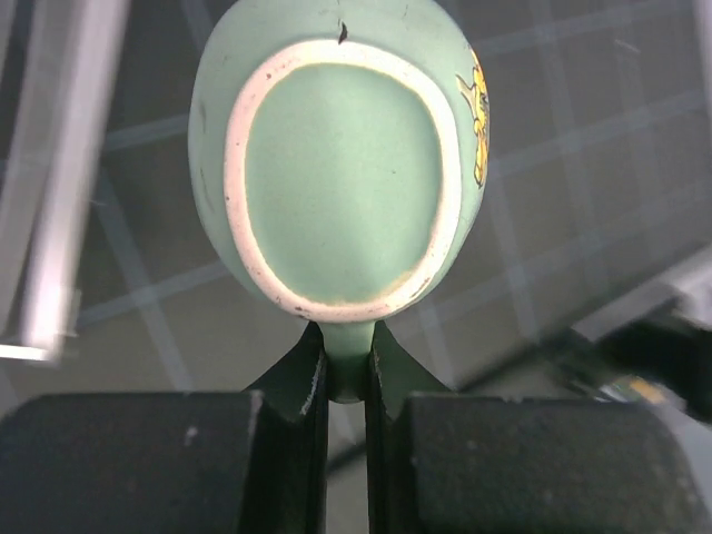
1. what depth is the mint green cup at column 339, row 178 at
Use mm. Return JSON.
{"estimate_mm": 70}
2. what depth is the spot at pixel column 253, row 350 at
Use mm. Return JSON.
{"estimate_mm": 343}
3. what depth is the spot at pixel column 473, row 40 at
Use mm. Return JSON.
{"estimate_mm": 395}
4. what depth is the spot at pixel column 302, row 289 at
Use mm. Return JSON.
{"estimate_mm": 81}
